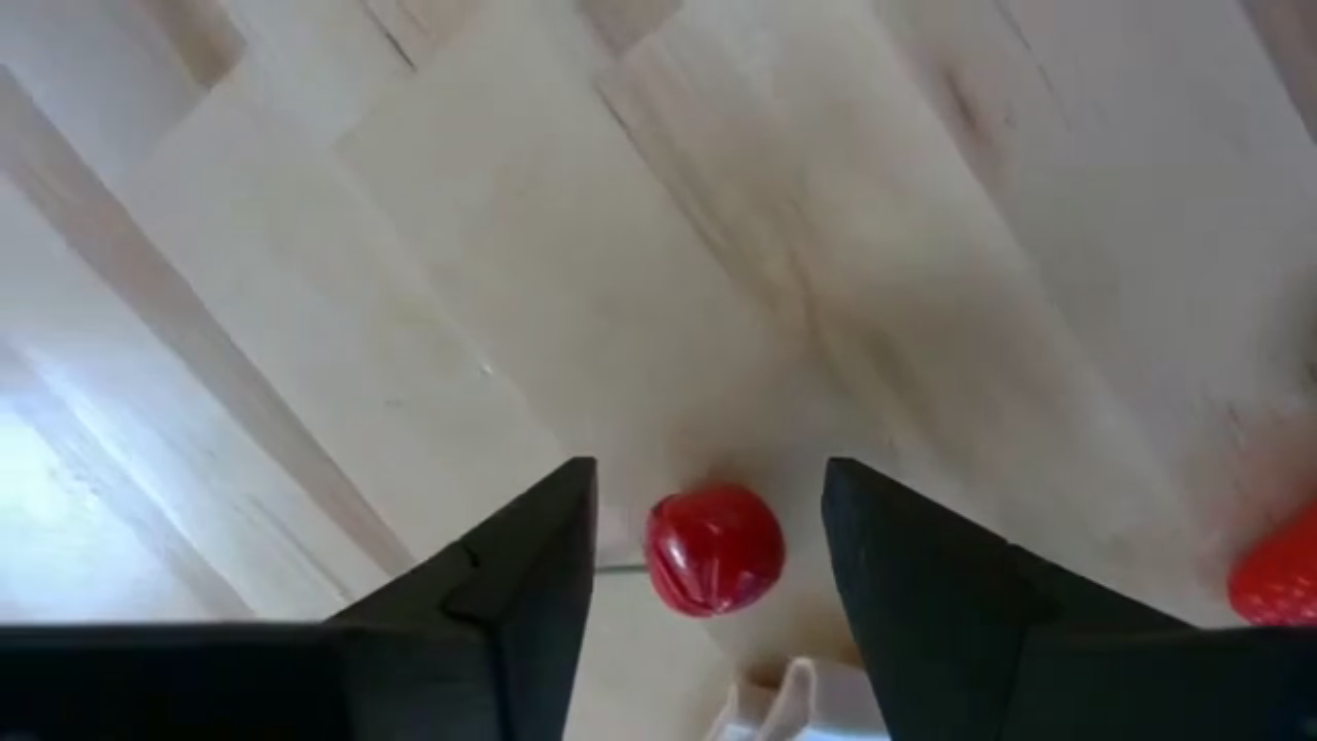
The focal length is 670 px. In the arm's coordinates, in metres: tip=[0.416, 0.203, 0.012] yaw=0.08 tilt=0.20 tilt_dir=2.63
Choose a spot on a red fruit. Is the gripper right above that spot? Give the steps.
Red fruit: at (715, 548)
Where the gripper would land: (735, 446)
Error right in the image ≈ -0.002 m
Error up in the image ≈ -0.014 m
Image right, in the arm's axes = (cos(yaw), sin(yaw)) = (cos(0.08), sin(0.08)) = (0.997, 0.080)
Image up, in the arm's axes = (-sin(yaw), cos(yaw)) = (-0.080, 0.997)
Move = error right · image right + error up · image up = -0.002 · (0.997, 0.080) + (-0.014) · (-0.080, 0.997) = (-0.001, -0.014) m
Goal = tip + move = (0.416, 0.203) + (-0.001, -0.014) = (0.415, 0.189) m
Length of the move = √((-0.001)² + (-0.014)²) = 0.014 m
Lined up (within 0.02 m)? 0.014 < 0.02, so yes
